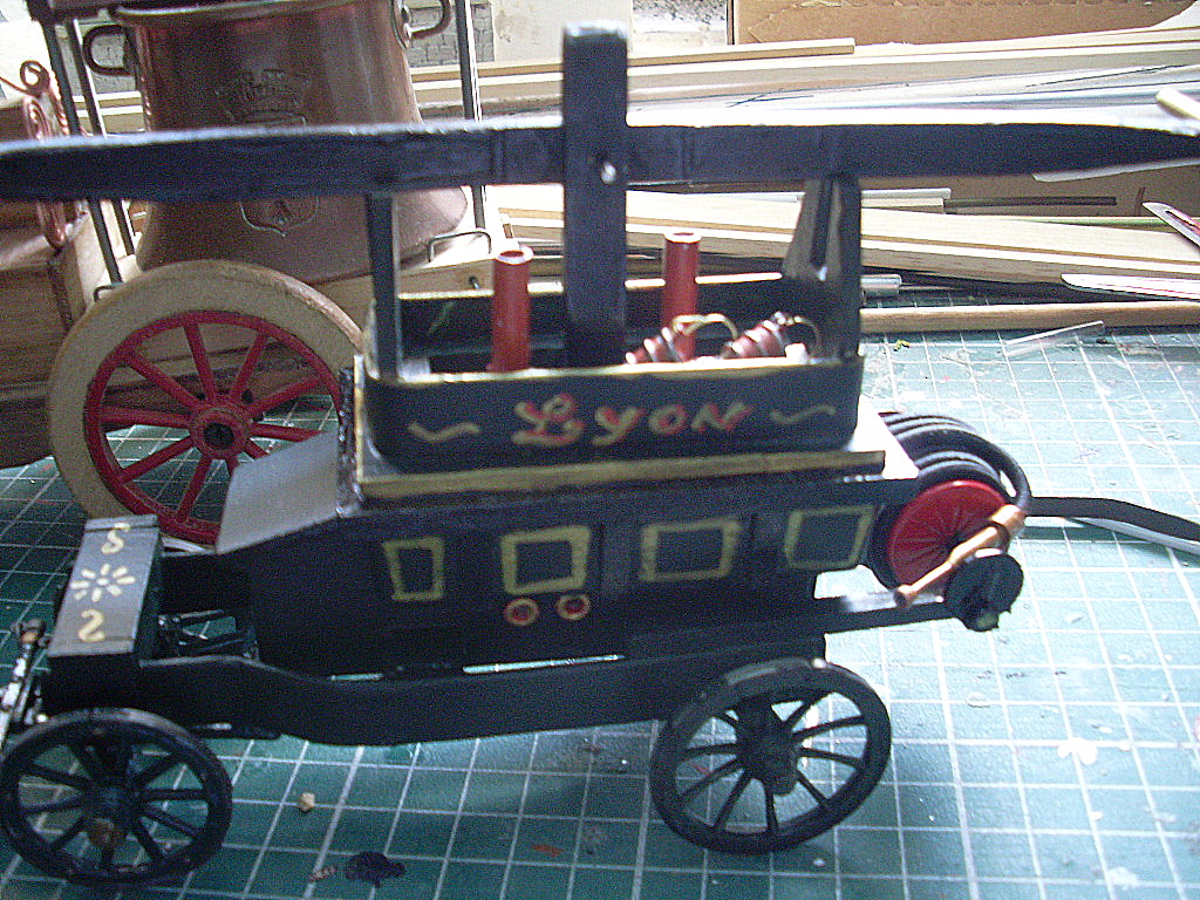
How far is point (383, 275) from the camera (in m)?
0.153
